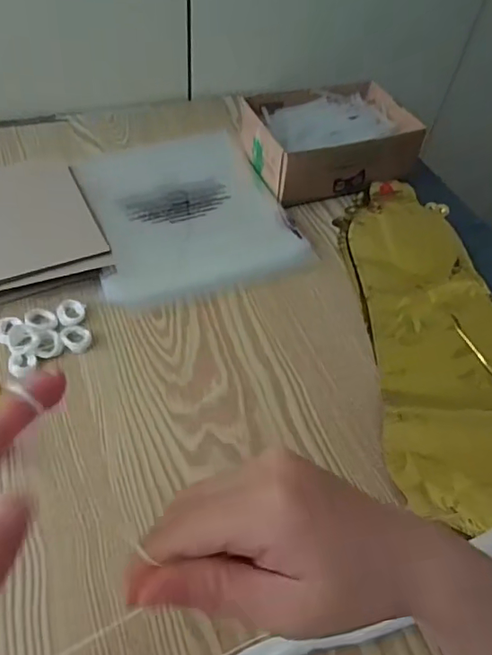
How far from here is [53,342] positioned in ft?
1.455

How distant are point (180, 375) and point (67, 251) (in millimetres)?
178

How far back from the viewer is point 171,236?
21.23 inches

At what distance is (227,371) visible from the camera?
1.470 feet

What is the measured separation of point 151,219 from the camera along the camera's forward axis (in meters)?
0.552

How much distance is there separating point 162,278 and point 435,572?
373mm

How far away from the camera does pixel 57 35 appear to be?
678 millimetres

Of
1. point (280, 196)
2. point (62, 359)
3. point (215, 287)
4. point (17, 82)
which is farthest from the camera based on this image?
point (17, 82)

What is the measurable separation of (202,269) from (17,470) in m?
0.249

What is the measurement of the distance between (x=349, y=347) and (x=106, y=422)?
22.4cm

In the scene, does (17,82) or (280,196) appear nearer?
(280,196)

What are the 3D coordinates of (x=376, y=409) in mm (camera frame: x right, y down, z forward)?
(109, 69, 431)

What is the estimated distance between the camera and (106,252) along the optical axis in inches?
19.97

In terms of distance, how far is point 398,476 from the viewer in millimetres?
395

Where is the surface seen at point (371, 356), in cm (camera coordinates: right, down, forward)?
(11.4, 2.6, 46.7)

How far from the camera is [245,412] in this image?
1.395ft

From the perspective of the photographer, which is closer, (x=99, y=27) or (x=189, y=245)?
(x=189, y=245)

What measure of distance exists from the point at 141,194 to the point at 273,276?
0.181m

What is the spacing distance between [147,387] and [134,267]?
136 mm

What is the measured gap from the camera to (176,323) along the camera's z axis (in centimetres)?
47.7

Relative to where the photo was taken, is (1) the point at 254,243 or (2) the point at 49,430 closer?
(2) the point at 49,430

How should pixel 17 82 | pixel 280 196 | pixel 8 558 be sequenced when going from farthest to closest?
pixel 17 82, pixel 280 196, pixel 8 558

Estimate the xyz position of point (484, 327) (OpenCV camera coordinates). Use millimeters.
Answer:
(228, 0, 492)
